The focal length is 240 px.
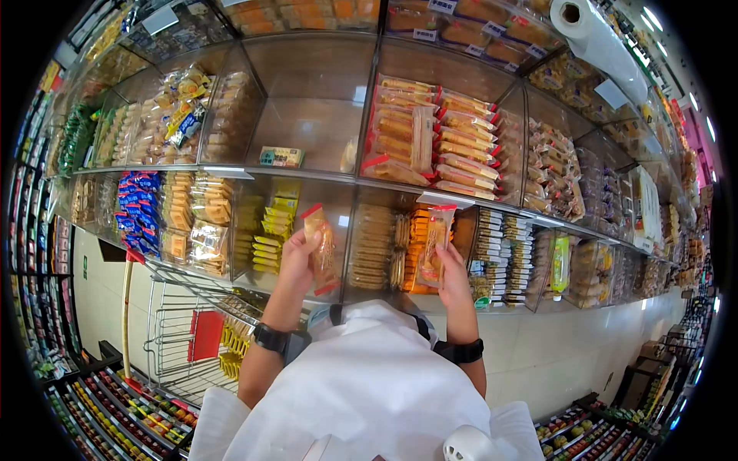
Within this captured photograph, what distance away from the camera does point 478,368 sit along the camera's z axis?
0.34 meters

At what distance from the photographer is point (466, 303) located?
1.149 feet

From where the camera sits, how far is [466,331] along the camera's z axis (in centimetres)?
35.2

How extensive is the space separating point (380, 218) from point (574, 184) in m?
0.58

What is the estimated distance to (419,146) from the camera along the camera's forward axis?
427 mm

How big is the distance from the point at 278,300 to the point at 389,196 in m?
0.47

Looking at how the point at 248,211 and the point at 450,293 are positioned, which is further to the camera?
the point at 248,211

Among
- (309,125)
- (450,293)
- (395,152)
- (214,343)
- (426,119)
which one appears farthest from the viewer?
(214,343)

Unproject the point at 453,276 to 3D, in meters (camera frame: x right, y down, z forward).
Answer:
(0.139, 0.066, 0.360)

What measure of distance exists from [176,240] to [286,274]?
0.46 meters

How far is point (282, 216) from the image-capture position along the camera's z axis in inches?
27.03

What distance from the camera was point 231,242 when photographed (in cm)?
53.7

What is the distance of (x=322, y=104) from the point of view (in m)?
0.54

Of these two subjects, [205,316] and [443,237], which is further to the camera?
[205,316]

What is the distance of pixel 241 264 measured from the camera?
2.064 feet

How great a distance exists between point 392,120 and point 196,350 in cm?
97.8

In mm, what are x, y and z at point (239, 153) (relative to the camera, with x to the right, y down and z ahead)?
(-330, -212, 521)

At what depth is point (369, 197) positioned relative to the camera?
27.51 inches

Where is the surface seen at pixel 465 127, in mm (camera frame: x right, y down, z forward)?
(208, -231, 435)

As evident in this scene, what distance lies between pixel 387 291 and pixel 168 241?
0.69 m

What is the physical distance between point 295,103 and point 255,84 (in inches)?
5.06

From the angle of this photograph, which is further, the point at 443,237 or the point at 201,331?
the point at 201,331

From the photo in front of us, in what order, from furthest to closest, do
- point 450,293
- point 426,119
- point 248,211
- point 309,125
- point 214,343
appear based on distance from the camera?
point 214,343
point 248,211
point 309,125
point 426,119
point 450,293
